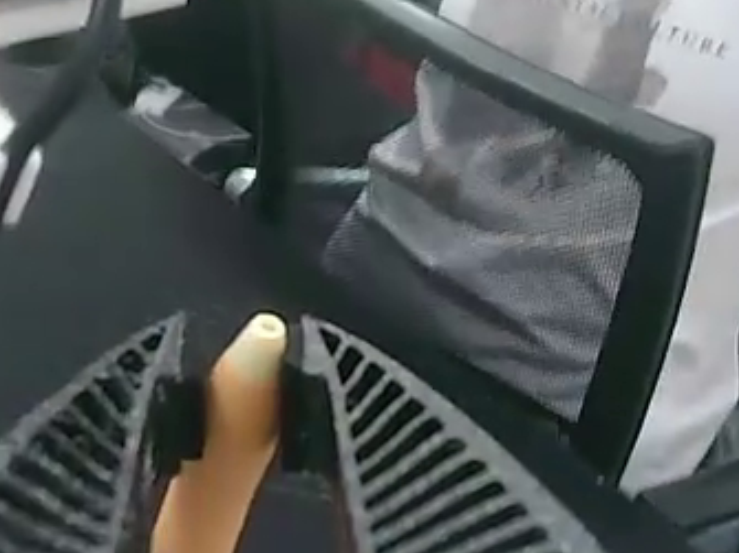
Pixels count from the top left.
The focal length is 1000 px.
The orange pen at 206,534 has a depth from the camera of 14.8 cm.
From the surface at 457,516 to the orange pen at 206,534 it is 6.1 cm.
Comparing how far the surface at 217,452 and the surface at 263,280 are from the camera, the farther is the surface at 263,280.
Comparing how far the surface at 168,208 and the surface at 435,538 are from the camera, the nearer is the surface at 435,538.
